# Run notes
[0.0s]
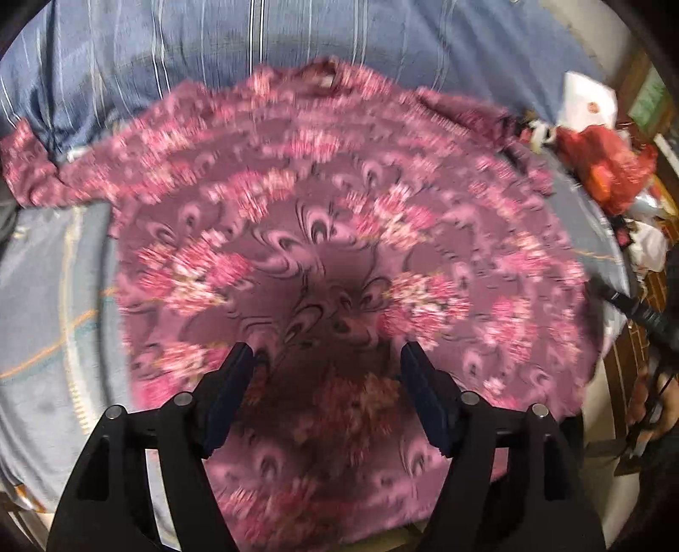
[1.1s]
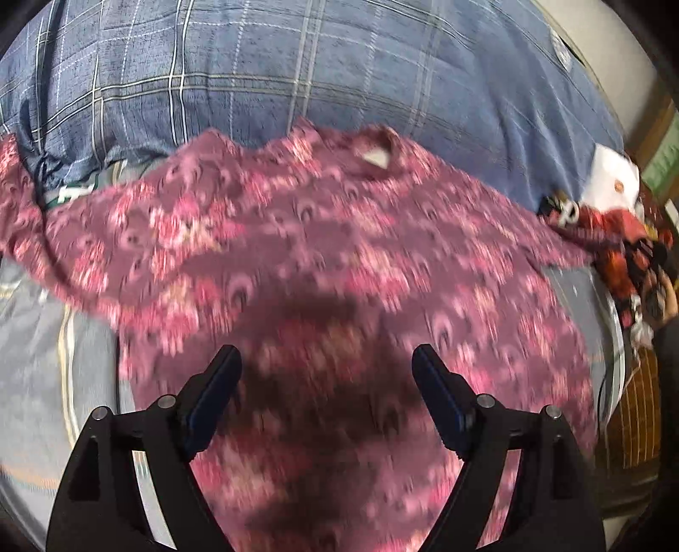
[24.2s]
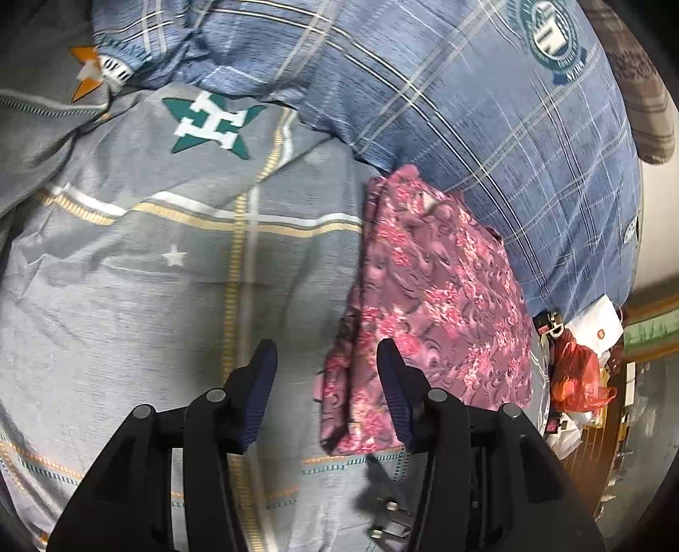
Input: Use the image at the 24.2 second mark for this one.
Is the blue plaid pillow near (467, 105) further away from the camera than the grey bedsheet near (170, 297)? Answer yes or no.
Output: yes
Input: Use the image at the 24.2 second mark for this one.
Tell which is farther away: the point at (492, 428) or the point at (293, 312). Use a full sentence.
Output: Between the point at (492, 428) and the point at (293, 312), the one lying at greater depth is the point at (293, 312).
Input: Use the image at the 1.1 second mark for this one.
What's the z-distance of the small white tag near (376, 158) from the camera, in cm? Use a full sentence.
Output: The small white tag near (376, 158) sits 27.0 cm from the camera.
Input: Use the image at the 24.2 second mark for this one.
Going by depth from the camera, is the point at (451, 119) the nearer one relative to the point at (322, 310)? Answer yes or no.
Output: no
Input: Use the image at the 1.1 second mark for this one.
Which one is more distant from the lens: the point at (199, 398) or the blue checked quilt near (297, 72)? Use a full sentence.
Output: Comparing the blue checked quilt near (297, 72) and the point at (199, 398), the more distant object is the blue checked quilt near (297, 72).
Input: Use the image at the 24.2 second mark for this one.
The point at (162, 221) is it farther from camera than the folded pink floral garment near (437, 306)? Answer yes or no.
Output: no
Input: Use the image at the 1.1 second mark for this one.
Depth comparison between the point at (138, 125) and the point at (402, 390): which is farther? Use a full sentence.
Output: Of the point at (138, 125) and the point at (402, 390), the camera is farther from the point at (138, 125).
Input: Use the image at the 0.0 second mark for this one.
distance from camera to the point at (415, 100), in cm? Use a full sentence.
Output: Seen from the camera, the point at (415, 100) lies at a depth of 32.3 cm.
